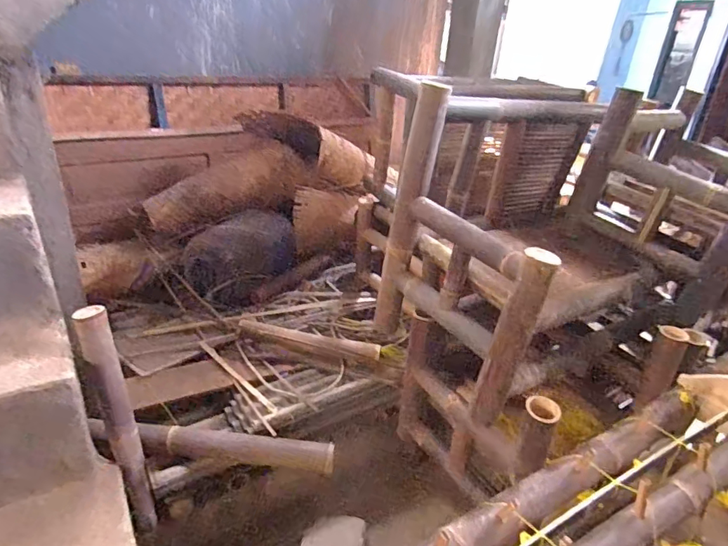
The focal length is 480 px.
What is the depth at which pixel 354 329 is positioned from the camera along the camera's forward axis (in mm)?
1942

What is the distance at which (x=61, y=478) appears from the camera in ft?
3.829

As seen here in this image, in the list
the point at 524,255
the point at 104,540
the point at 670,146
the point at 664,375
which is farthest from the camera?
the point at 670,146

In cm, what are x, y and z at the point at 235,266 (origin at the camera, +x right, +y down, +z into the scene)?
(-57.8, -3.0, 219.8)

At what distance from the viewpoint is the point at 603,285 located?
1.382 m

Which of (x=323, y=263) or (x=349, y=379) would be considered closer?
(x=349, y=379)

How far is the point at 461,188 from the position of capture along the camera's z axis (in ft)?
4.803

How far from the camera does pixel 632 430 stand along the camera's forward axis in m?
0.938

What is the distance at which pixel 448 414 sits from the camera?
1383mm

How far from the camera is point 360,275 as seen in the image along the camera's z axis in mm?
2212

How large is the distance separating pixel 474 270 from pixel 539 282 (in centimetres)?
22.9

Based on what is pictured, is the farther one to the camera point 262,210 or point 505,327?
point 262,210

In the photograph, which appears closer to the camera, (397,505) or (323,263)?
(397,505)

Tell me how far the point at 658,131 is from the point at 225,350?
6.021ft

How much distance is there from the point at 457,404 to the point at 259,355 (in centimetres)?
79.3

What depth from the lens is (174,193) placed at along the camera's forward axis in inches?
86.11

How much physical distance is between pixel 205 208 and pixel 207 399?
0.890 metres

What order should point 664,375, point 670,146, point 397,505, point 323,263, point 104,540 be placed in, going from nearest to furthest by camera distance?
1. point 104,540
2. point 664,375
3. point 397,505
4. point 670,146
5. point 323,263

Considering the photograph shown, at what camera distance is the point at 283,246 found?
2.327 m

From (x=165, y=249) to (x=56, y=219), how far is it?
1.916 feet

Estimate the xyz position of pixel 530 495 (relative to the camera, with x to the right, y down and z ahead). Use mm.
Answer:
(272, 362, 777)

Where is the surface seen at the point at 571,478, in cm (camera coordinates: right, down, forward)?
(35.7, 35.3, 81.9)

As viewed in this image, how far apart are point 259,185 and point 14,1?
3.372 ft
